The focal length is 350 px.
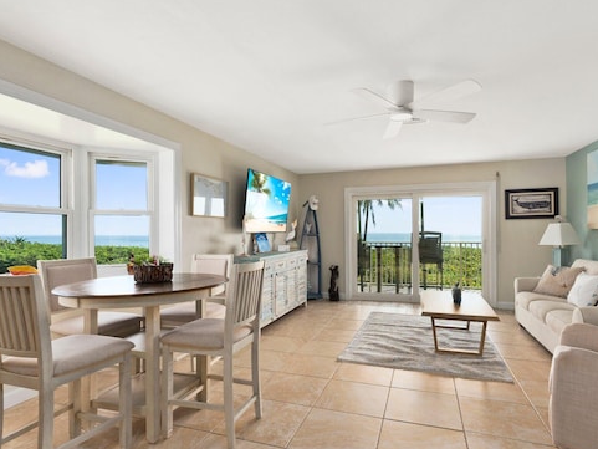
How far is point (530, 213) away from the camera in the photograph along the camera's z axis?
507cm

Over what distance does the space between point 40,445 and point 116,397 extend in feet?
2.11

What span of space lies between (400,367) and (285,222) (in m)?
3.08

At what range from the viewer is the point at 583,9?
167 centimetres

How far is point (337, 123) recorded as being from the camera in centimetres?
300

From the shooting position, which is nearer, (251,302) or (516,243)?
(251,302)

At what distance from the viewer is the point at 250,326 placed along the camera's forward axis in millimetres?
2321

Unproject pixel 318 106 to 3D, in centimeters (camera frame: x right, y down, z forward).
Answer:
(18, -103, 308)

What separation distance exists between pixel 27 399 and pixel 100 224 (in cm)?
149

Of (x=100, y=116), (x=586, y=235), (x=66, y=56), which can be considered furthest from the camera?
(x=586, y=235)

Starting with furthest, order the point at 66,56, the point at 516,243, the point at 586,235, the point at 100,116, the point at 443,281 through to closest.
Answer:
the point at 443,281, the point at 516,243, the point at 586,235, the point at 100,116, the point at 66,56

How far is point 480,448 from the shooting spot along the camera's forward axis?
6.02 ft

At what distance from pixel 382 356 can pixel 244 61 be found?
269 centimetres

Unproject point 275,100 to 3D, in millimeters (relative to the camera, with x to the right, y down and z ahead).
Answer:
(-190, -1034, 2962)

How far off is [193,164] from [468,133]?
2999 mm

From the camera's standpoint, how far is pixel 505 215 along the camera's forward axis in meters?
5.20

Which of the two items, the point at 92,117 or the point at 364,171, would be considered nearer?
the point at 92,117

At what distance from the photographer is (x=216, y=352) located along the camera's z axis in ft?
6.29

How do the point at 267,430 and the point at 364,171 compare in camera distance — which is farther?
the point at 364,171

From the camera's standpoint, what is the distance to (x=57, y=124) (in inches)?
106

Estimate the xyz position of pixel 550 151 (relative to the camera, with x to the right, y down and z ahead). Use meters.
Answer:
(3.36, -0.98, 4.58)

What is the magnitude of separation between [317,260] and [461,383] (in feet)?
12.0

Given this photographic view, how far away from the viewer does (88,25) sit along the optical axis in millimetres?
1935
